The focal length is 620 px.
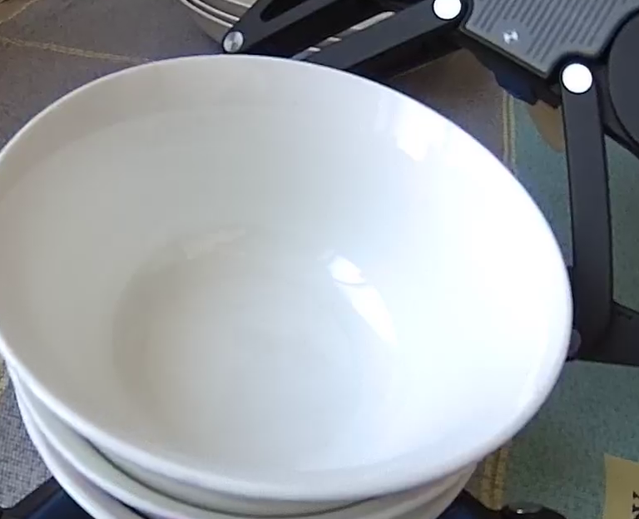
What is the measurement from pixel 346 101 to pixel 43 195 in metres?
0.071

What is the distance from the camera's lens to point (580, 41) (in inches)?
5.31

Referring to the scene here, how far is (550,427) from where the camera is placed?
19.6cm

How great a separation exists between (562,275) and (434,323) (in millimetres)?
35

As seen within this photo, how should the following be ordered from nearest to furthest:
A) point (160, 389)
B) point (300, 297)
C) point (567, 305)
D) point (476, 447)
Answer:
point (476, 447)
point (567, 305)
point (160, 389)
point (300, 297)

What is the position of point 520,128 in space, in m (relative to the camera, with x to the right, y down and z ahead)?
(0.115, -0.076, 0.338)

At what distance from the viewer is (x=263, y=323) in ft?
0.465

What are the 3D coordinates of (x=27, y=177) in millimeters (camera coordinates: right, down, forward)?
(-56, -17, 110)

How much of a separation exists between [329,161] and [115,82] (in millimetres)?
53

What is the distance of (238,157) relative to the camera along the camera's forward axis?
14.6cm

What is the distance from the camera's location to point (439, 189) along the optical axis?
138 millimetres

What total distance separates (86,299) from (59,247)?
0.042ft

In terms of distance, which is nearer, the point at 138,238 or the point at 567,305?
the point at 567,305

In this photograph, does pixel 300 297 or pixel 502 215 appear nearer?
pixel 502 215

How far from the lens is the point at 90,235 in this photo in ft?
0.412

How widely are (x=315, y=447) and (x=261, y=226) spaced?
0.056 metres

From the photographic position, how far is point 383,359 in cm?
14.0

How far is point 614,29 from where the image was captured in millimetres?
131

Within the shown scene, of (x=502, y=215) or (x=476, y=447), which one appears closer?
(x=476, y=447)

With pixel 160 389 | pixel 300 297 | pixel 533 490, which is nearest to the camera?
pixel 160 389

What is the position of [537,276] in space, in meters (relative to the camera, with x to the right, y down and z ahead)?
(0.042, 0.003, 0.114)

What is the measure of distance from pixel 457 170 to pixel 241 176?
51 millimetres

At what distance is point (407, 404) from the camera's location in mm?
128
